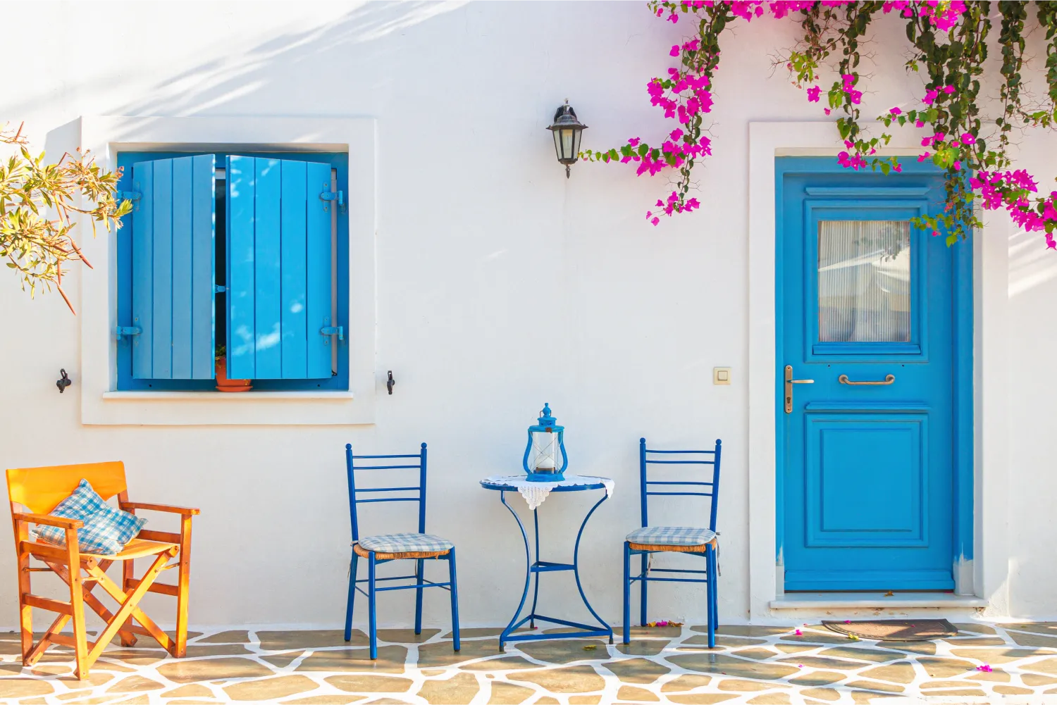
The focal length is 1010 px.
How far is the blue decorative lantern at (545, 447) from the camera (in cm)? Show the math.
Edges: (546, 402), (546, 481)
True span ≈ 36.7 cm
Span in pixels = 481 - 402 = 79 px
Distance = focal length × true span / span in pixels = 1010 × 36.7 / 79 = 469.2 cm
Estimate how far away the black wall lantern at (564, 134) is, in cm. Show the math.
Edges: (567, 99), (567, 178)
True span ≈ 37.5 cm
Span in pixels = 178 - 99 = 79 px
Distance = focal length × true span / span in pixels = 1010 × 37.5 / 79 = 479.4 cm
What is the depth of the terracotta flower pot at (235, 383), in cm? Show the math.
Edges: (215, 380), (251, 380)
True span ≈ 17.7 cm
Span in pixels = 251 - 215 = 36 px
Distance = focal length × true span / span in pixels = 1010 × 17.7 / 36 = 496.6 cm
